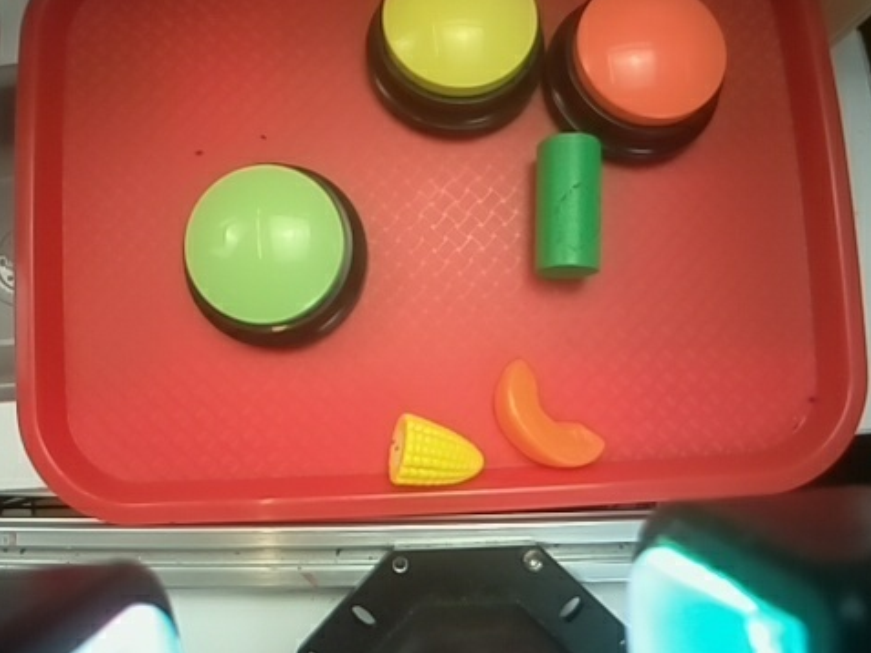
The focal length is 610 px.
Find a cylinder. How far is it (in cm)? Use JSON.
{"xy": [566, 207], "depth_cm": 27.3}
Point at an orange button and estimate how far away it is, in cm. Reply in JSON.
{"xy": [647, 50], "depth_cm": 26.8}
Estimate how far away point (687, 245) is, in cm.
30.4
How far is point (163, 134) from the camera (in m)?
0.31
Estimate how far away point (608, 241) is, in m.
0.30
